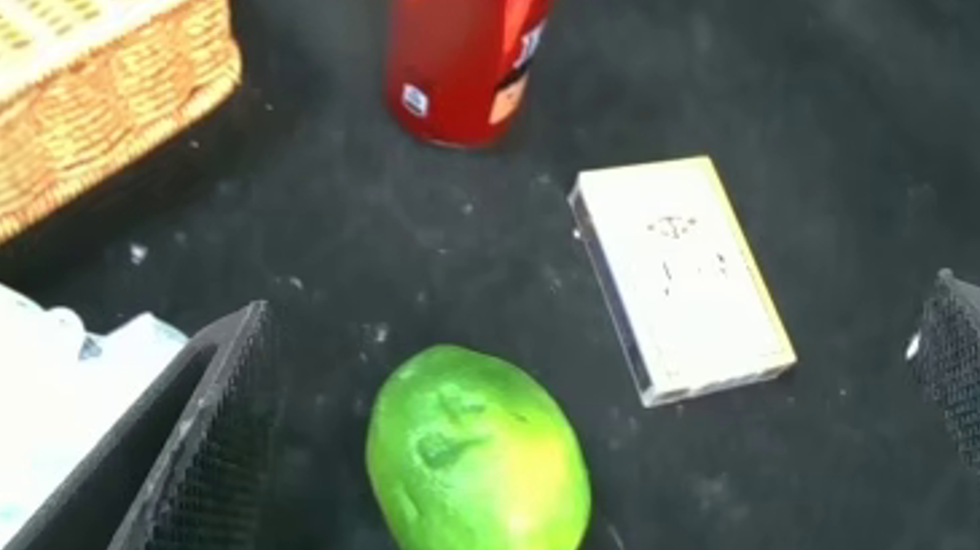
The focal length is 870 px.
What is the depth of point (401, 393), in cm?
26.5
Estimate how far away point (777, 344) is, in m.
0.343
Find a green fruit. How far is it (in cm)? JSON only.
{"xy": [479, 476], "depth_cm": 24.7}
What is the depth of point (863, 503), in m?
0.341
